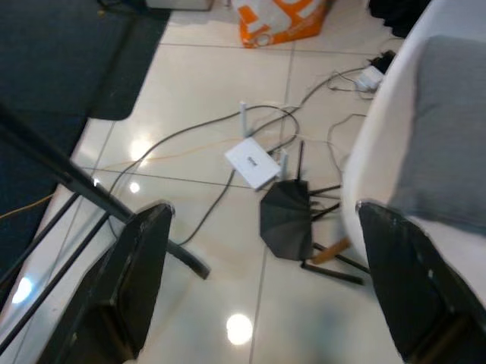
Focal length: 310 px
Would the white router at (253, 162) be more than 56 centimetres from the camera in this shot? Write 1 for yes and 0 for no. 1
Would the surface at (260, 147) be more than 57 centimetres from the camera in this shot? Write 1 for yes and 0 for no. 1
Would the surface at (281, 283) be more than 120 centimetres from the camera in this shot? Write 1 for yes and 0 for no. 0
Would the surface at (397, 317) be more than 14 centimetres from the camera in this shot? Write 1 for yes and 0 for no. 0
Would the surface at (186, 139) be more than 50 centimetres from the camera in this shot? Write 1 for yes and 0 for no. 1
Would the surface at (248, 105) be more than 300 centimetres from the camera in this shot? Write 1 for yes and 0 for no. 0
